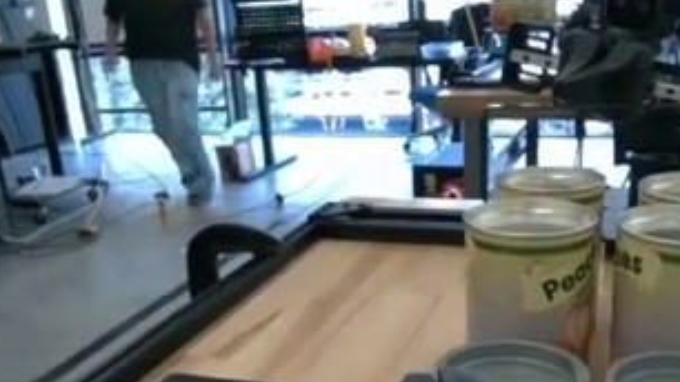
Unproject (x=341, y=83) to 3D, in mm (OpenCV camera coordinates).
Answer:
(11, -662, 4625)

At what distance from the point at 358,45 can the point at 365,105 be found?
2.066 feet

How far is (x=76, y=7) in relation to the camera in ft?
14.66

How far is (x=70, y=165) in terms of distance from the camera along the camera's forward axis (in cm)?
455.7

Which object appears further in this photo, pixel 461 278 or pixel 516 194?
pixel 461 278

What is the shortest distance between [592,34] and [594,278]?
0.882 feet

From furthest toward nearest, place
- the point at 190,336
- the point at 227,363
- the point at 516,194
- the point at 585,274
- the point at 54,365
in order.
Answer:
the point at 54,365
the point at 190,336
the point at 227,363
the point at 516,194
the point at 585,274

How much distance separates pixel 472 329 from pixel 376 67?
12.196ft

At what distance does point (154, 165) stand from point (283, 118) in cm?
87.9

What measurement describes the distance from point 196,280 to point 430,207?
29.6 cm

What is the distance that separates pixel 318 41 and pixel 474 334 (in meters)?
3.81

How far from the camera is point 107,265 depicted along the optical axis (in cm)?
319.7

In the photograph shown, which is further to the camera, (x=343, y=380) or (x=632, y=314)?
(x=343, y=380)

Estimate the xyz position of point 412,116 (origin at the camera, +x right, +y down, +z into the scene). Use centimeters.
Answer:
(42.7, -42.7, 430.4)

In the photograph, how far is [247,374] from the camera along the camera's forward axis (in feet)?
1.71

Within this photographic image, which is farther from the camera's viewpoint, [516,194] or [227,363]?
[227,363]

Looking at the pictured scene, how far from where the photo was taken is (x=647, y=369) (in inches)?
12.01

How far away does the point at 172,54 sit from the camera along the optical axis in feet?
11.34

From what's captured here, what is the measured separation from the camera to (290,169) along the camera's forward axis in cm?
453.5

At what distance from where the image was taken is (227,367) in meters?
0.53

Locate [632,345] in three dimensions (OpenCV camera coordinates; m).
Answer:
(0.144, 0.076, 0.343)

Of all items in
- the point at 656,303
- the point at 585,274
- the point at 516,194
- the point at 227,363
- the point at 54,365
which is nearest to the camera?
the point at 656,303

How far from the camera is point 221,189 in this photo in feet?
13.71
